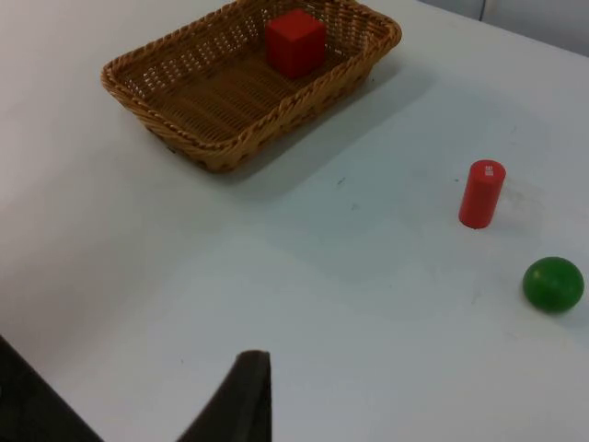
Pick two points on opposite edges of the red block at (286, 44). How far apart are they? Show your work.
Actual span ≈ 6.6 cm
Opposite edges: (266, 44), (324, 44)
Span in the image = 324 − 266 = 58 px
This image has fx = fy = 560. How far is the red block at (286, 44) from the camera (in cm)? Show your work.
Depth = focal length × actual span / span in the image = 560 × 6.6 / 58 = 63.7 cm
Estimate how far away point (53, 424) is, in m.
0.409
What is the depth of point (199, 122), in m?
0.602
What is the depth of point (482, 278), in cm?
47.6
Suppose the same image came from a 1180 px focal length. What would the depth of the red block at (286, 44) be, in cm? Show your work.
Depth = focal length × actual span / span in the image = 1180 × 6.6 / 58 = 134.3 cm
